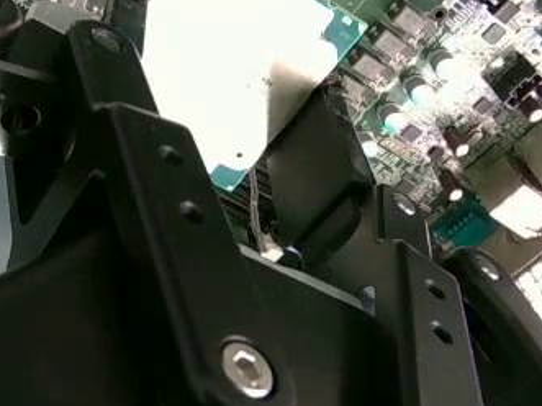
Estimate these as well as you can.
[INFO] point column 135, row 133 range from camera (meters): 0.091
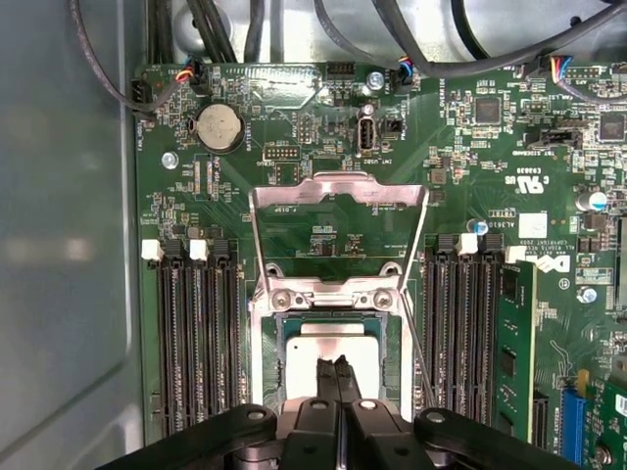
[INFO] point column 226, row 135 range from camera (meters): 0.174
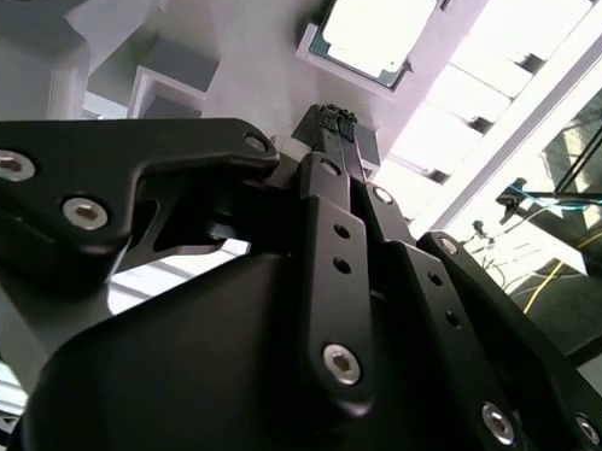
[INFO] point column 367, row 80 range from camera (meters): 0.245
